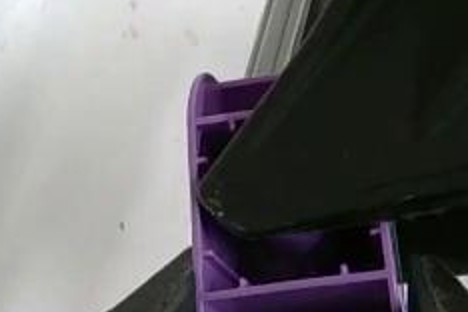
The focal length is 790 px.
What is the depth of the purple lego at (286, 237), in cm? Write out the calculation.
True size ≈ 3.2 cm
Endpoints: (192, 248), (386, 226)
Size in pixels = √((386 − 192)² + (248 − 226)²) = 195 px
Depth = focal length × true size ÷ size in pixels = 790 × 3.2 ÷ 195 = 13.0 cm
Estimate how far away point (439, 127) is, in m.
0.116
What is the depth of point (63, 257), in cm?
38.4
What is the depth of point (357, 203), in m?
0.117
